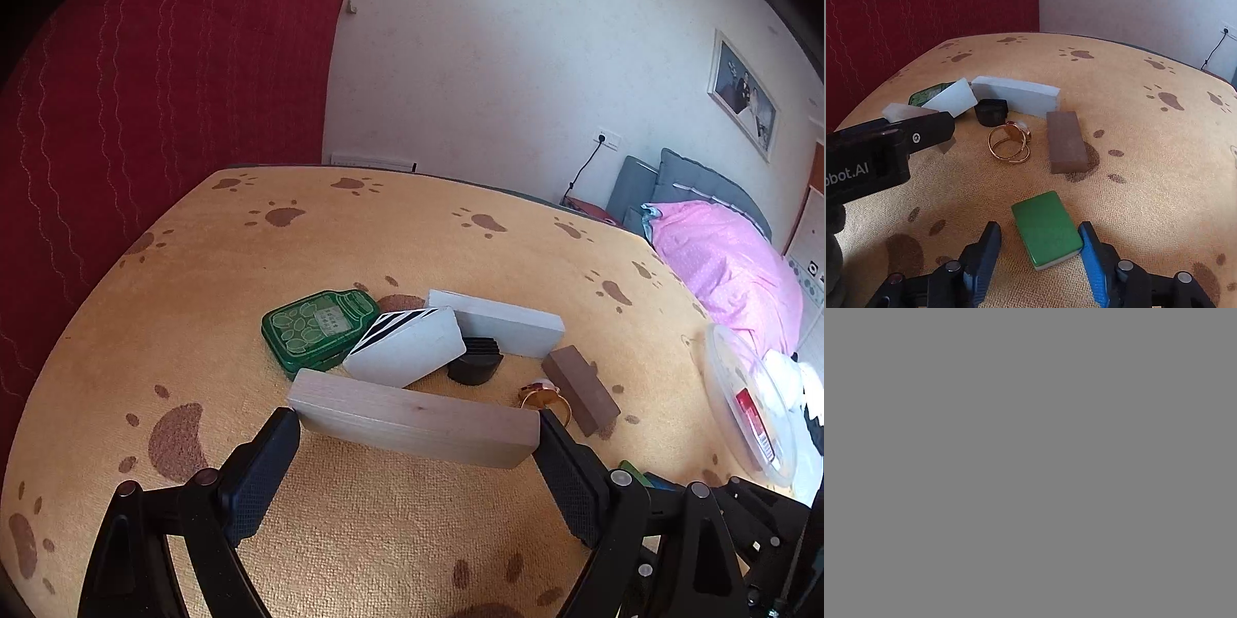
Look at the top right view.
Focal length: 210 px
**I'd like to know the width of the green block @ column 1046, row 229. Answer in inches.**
approximately 1.2 in

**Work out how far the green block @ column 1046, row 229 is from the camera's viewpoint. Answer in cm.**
approximately 10.8 cm

